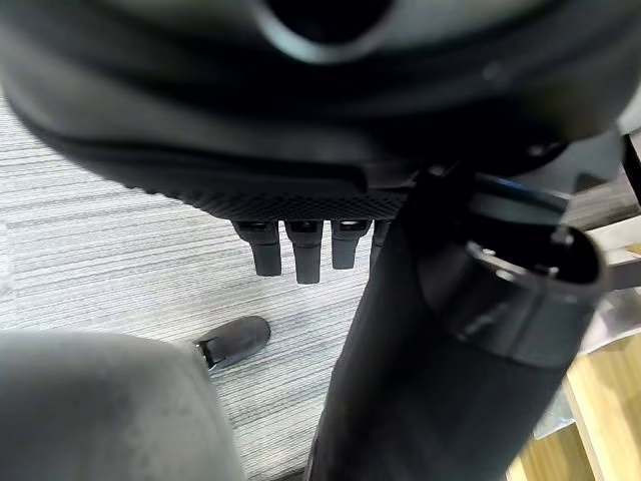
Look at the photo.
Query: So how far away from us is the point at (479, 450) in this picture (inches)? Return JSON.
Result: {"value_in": 2.6}
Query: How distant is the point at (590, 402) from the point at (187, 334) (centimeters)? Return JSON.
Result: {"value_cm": 61.3}
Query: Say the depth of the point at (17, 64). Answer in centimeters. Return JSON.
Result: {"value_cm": 4.6}
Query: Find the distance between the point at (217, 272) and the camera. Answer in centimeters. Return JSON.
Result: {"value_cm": 55.3}
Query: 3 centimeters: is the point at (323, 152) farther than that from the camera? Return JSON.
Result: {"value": true}
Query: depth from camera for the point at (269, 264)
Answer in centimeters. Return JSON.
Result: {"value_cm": 15.8}
